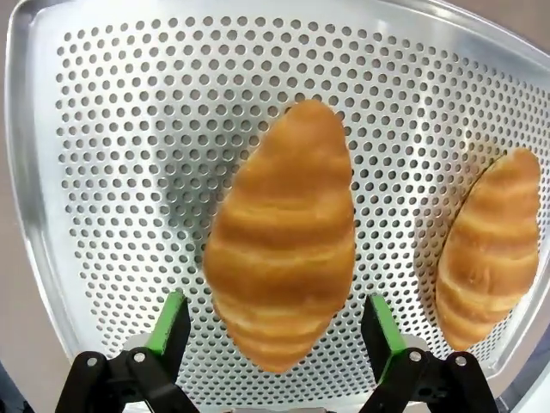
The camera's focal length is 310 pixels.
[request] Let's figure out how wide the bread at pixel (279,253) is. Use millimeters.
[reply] 61 mm
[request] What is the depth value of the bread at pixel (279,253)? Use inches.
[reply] 4.7 in
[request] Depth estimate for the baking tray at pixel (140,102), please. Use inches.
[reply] 5.1 in
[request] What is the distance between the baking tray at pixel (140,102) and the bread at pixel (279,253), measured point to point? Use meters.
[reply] 0.093 m
